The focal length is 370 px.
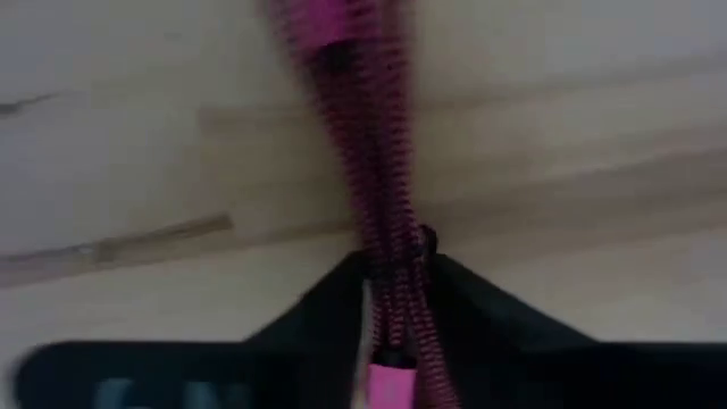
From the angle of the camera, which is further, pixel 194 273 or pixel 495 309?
pixel 194 273

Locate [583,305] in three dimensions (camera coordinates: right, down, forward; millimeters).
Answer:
(72, 32, 120)

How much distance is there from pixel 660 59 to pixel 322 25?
0.282 ft

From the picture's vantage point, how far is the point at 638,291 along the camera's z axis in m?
0.12

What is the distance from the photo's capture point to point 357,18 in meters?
0.08

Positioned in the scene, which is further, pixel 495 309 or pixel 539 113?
pixel 539 113

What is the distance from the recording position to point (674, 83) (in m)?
0.10

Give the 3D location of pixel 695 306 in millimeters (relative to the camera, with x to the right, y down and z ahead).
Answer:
(113, 34, 125)

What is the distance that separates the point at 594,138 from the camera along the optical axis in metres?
0.10

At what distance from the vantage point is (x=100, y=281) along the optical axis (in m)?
0.10

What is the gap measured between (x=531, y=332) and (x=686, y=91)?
0.09 meters

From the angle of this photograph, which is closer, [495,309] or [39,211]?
[495,309]

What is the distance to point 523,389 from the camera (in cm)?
5.5

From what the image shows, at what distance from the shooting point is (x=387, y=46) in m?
0.08

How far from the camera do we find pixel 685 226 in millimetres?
112

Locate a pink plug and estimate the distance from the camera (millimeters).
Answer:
[386,384], 103 millimeters

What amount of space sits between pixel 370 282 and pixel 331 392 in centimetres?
4.5

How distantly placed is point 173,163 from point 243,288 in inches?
1.52
